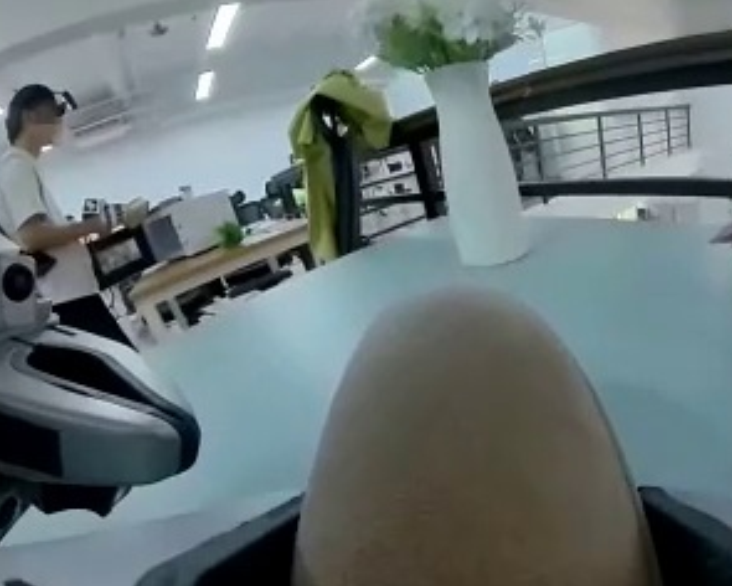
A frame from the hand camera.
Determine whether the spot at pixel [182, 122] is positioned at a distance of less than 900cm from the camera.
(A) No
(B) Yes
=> (B)
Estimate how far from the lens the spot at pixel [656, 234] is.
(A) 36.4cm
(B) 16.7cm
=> (A)
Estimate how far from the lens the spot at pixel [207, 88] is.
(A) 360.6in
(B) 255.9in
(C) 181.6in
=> (C)
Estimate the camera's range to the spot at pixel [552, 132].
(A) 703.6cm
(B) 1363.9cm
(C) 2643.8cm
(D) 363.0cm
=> (D)
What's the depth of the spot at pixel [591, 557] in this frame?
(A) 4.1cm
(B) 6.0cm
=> (B)
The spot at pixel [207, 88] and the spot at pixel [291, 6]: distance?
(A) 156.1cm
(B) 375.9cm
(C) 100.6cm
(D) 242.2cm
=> (A)
